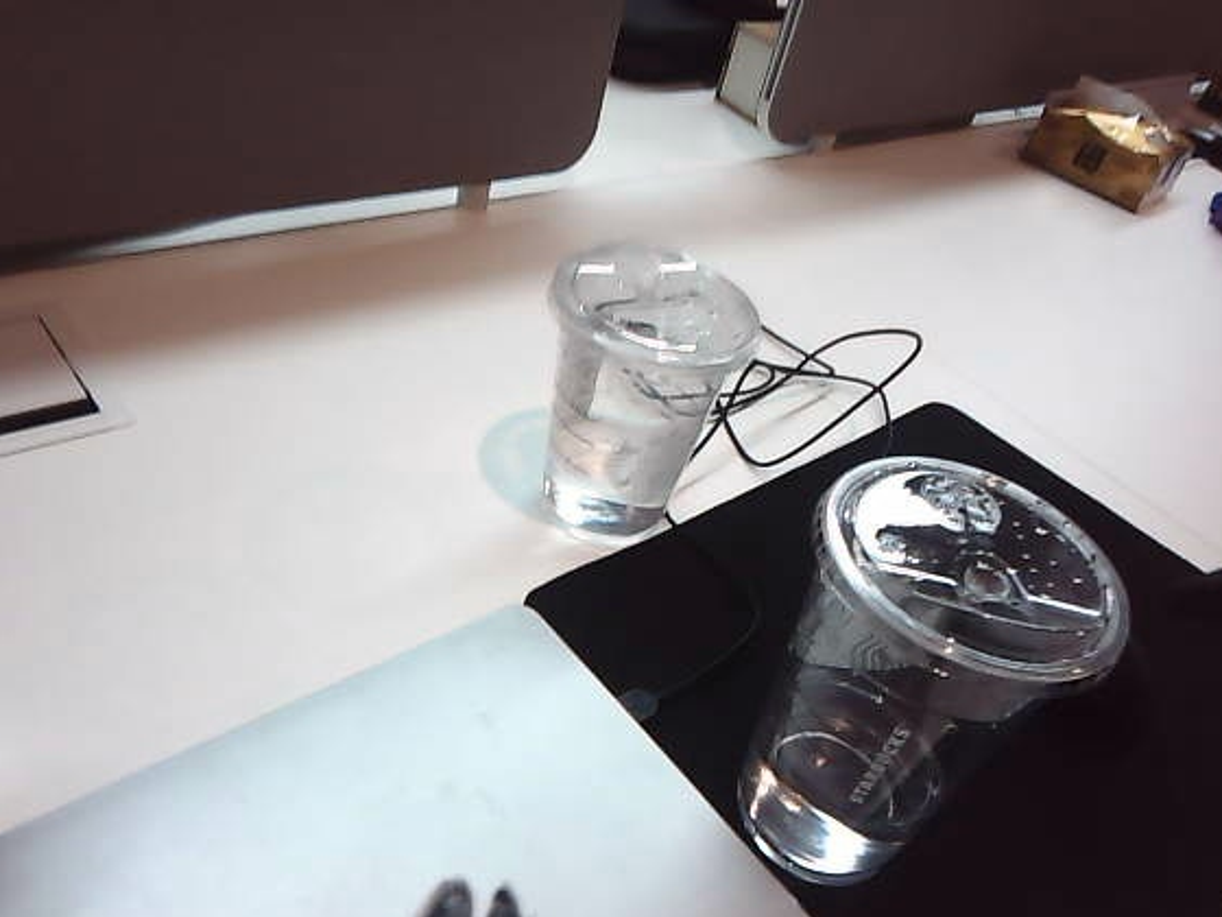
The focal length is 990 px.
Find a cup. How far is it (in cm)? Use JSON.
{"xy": [961, 605], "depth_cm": 29.7}
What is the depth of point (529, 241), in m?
0.735
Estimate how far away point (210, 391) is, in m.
0.534
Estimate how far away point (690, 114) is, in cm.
100.6
